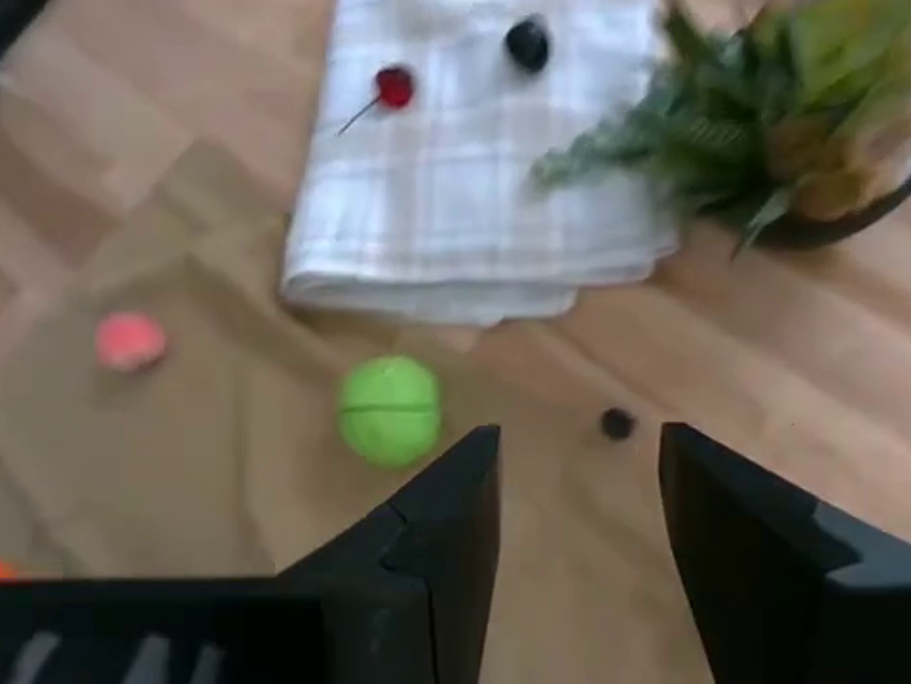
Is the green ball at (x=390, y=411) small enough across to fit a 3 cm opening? No
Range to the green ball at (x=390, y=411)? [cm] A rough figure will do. 28
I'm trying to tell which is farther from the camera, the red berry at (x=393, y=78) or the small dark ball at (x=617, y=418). red berry
